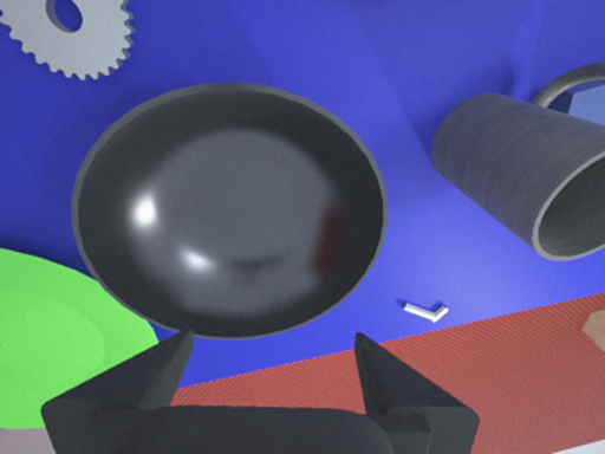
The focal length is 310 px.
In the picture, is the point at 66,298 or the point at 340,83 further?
the point at 66,298

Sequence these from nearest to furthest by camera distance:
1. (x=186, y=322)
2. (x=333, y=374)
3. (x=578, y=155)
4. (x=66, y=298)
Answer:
(x=578, y=155) < (x=186, y=322) < (x=66, y=298) < (x=333, y=374)

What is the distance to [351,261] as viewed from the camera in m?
0.236

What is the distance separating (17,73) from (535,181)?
0.942 feet

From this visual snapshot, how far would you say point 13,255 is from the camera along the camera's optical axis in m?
0.218

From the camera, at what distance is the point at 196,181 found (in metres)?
0.223

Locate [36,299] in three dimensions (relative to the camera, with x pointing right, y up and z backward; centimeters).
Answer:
(-22.0, -6.0, -25.6)

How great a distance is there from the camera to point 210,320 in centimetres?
24.2

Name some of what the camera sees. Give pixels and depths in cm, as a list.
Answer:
- mug (531,166): 16.2 cm
- bowl (229,211): 24.1 cm
- gear (67,45): 16.4 cm
- hex key (425,312): 35.2 cm
- plate (56,335): 28.2 cm

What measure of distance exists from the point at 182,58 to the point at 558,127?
8.38 inches

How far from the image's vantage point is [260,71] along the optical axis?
194 millimetres

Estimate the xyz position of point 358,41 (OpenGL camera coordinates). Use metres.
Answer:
(0.035, 0.116, -0.194)

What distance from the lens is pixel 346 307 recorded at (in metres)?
0.334

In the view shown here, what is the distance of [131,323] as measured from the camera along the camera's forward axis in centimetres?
27.5

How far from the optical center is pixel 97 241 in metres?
0.186

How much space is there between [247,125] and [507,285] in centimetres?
34.3

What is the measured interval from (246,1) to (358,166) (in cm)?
11.2

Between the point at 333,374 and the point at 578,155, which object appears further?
the point at 333,374
